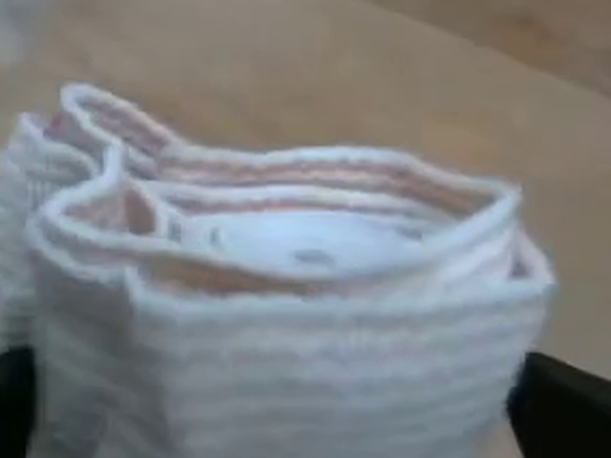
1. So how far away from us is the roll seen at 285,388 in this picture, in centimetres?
8.0 centimetres
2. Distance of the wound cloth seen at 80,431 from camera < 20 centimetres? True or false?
true
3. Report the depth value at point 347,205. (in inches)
4.0 inches
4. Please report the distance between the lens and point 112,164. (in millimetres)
95 millimetres
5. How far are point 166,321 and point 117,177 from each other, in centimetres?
2.7 centimetres
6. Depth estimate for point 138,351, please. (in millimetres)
78 millimetres
